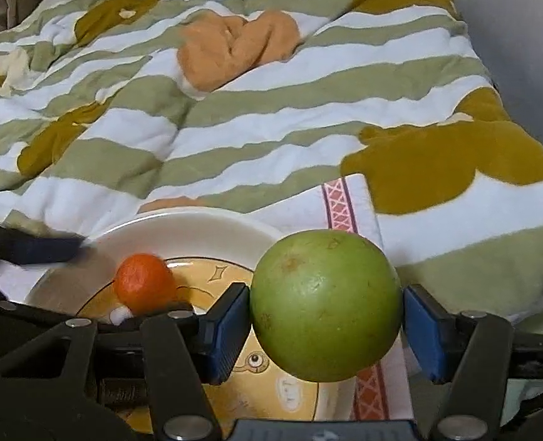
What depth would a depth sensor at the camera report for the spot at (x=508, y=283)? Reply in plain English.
0.372 m.
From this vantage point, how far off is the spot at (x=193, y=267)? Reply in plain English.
Roughly 0.285 m from the viewpoint.
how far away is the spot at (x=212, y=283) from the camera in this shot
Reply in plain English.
Close to 0.278 m.
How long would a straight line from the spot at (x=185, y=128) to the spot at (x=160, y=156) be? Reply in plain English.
Roughly 0.074 m.
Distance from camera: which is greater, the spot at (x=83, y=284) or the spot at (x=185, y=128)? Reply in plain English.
The spot at (x=185, y=128), it's more distant.
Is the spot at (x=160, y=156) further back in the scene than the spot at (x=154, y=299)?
yes
